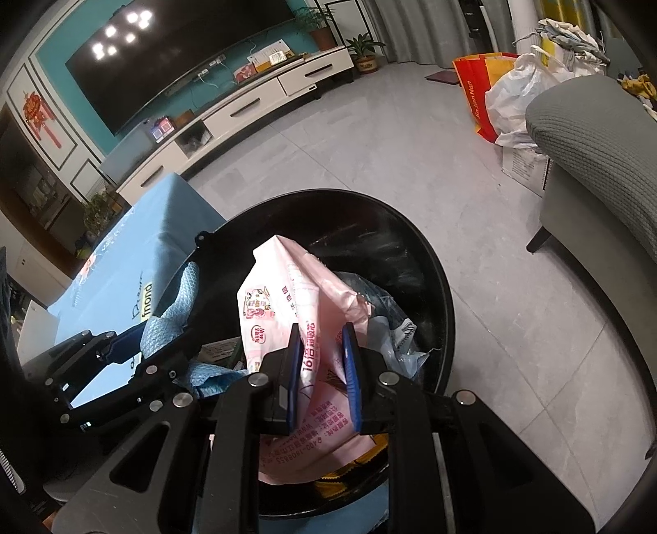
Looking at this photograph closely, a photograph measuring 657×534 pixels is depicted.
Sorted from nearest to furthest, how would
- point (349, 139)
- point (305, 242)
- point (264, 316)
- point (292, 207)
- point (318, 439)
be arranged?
1. point (318, 439)
2. point (264, 316)
3. point (292, 207)
4. point (305, 242)
5. point (349, 139)

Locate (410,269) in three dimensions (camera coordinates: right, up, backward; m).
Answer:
(0.057, -0.001, -0.161)

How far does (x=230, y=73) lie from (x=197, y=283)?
2.034 m

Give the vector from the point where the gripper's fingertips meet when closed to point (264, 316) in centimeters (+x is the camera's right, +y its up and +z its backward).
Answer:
(-3.4, 1.0, -0.4)

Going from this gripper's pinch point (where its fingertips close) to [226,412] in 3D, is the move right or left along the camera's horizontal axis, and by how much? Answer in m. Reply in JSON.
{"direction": "left", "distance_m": 0.028}

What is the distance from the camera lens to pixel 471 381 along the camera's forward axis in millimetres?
406

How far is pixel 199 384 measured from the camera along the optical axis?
0.390 ft

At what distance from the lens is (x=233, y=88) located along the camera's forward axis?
1.439 metres

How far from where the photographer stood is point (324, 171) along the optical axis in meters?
0.977

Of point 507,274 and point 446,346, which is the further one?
point 507,274

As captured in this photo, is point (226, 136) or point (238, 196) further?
point (226, 136)

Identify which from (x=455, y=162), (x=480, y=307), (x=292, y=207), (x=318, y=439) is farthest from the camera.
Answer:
(x=455, y=162)

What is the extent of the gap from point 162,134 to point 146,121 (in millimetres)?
204

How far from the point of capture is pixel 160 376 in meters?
0.099

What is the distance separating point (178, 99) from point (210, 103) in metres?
0.299

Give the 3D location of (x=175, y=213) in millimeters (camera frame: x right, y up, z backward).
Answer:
(-241, 86, -349)

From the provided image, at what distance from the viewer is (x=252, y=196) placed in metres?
1.090

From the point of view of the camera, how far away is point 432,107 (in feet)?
3.337

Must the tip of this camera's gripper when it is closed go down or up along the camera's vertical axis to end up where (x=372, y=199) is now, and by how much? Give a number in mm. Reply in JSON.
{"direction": "up", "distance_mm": 80}

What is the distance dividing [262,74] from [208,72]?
44.3 centimetres

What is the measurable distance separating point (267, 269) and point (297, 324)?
0.048 metres

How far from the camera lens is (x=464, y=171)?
2.315ft

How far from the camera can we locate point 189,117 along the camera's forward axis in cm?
135.3

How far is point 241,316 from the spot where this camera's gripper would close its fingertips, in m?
0.050

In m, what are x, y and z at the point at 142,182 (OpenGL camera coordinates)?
(-1.327, 0.613, -1.407)

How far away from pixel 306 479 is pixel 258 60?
86.98 inches

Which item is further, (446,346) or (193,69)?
(193,69)
